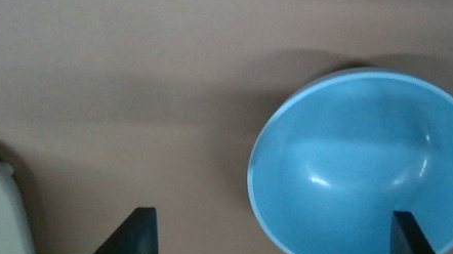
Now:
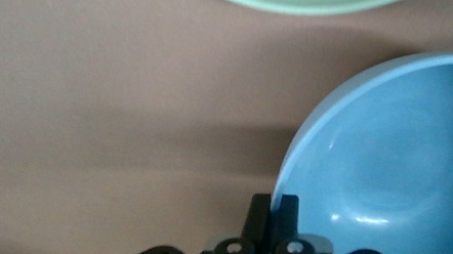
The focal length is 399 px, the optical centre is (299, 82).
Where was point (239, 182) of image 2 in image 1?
[242, 103]
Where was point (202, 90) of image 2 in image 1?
[211, 24]
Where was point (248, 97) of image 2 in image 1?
[248, 30]
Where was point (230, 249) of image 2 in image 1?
on the gripper
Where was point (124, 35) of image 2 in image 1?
out of view
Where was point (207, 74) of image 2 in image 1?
[215, 10]
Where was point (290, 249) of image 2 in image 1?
on the gripper
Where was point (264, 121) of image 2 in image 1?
[262, 50]
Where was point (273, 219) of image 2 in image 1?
on the gripper
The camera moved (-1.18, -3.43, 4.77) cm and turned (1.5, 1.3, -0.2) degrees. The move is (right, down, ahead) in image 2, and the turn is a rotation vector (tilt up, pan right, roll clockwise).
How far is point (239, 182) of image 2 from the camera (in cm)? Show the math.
Same point in image 1: (242, 103)
Lens distortion: small
Without the rotation = (242, 103) rotated by (-1.5, -1.3, 0.2) degrees = (233, 113)
Parallax in y = 113 − 182 = -69 px
Pixels from centre = 113 − 82 = 31 px
Depth = (focal length × move down − pixels from centre × move ahead) ÷ parallax = (399 × (-3.43) − 31 × 4.77) ÷ (-69) = (-1368.57 − 147.87) ÷ (-69) = -1516.44 ÷ (-69) = 22.0 cm
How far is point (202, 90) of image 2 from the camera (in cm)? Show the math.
Same point in image 1: (211, 24)
Lens distortion: small
Without the rotation = (211, 24) rotated by (-1.5, -1.3, 0.2) degrees = (202, 34)
Parallax in y = 34 − 90 = -56 px
Pixels from centre = 34 − 82 = -48 px
Depth = (focal length × move down − pixels from centre × move ahead) ÷ parallax = (399 × (-3.43) − (-48) × 4.77) ÷ (-56) = (-1368.57 − (-228.96)) ÷ (-56) = -1139.61 ÷ (-56) = 20.4 cm
